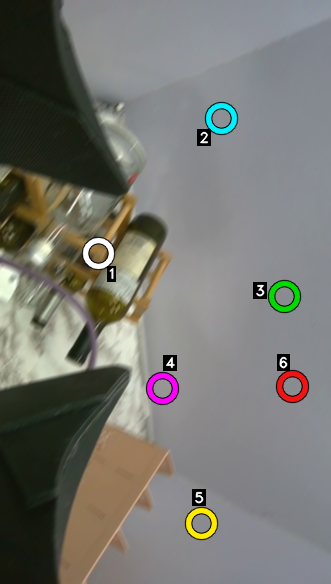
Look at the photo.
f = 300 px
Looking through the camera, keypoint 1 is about 46.6 centimeters away.
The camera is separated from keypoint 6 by 72.8 centimeters.
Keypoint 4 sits 98.5 centimeters from the camera.
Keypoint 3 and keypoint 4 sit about 51.0 centimeters from each other.
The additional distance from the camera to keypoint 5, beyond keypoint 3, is 19.2 centimeters.
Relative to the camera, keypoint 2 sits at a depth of 67.6 centimeters.
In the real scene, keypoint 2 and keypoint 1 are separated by 46.1 centimeters, point to point.
